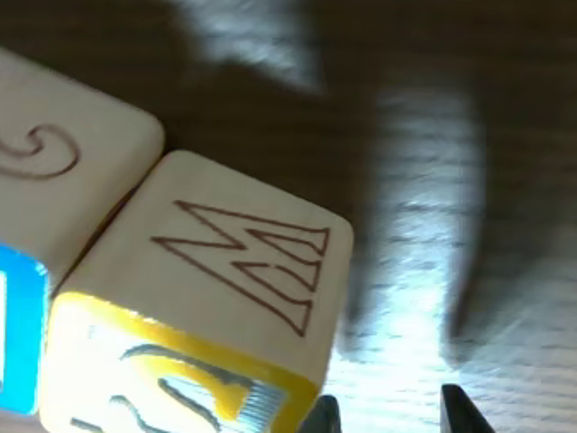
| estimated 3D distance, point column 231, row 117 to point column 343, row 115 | 0.6 inches. |
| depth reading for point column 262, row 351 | 2.7 inches. |
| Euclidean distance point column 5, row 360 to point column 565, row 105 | 3.2 inches. |
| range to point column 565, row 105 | 2.6 inches. |
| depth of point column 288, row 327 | 2.9 inches. |
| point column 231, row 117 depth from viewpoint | 3.1 inches. |
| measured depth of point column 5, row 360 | 3.1 inches. |
